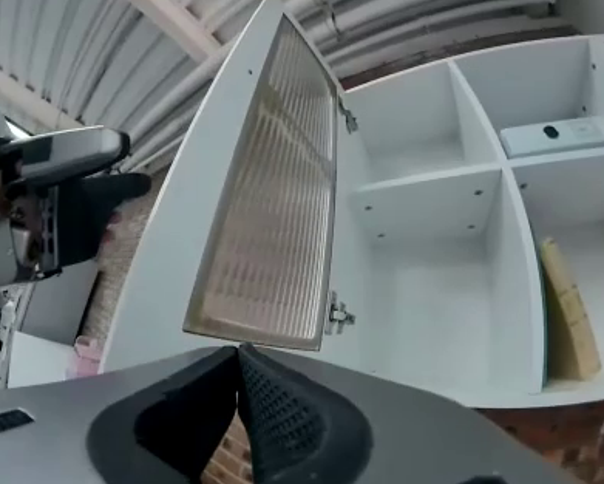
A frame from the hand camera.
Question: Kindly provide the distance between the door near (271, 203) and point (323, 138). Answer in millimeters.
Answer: Approx. 225 mm

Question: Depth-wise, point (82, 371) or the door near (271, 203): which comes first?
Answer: The door near (271, 203)

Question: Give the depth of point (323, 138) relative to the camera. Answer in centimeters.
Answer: Approx. 39.9 cm

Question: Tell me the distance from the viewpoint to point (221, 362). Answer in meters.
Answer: Approx. 0.090 m

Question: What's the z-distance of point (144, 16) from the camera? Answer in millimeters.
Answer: Approx. 981 mm

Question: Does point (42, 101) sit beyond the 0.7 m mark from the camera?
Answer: Yes

